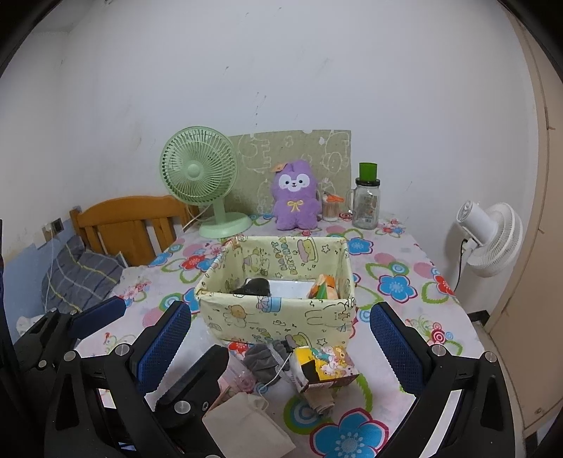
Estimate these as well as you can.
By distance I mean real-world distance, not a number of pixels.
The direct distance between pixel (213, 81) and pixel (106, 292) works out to 919 millimeters.
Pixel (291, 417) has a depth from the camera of 183 millimeters.
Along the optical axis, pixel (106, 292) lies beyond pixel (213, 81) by 124 millimeters.
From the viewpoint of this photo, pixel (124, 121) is 631 millimeters away.
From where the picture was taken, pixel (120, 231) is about 847 millimeters away.
